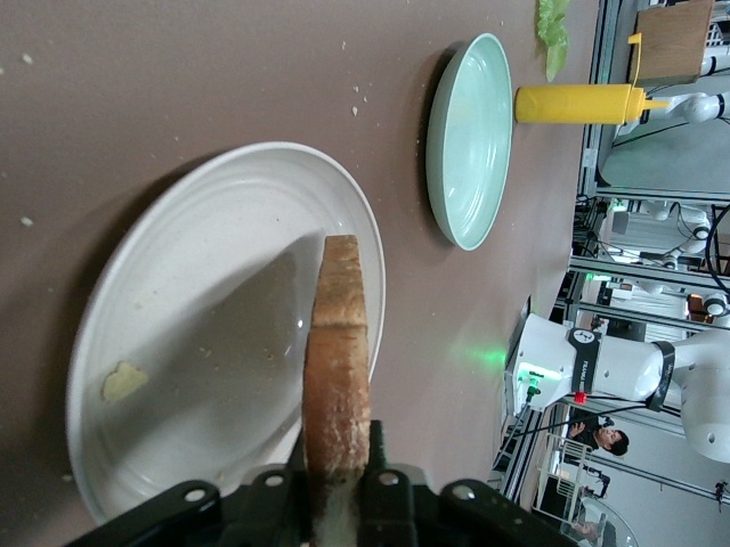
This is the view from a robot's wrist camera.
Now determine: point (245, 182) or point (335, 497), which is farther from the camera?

point (245, 182)

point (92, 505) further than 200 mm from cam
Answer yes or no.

No.

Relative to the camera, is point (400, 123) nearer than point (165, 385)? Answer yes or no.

No.

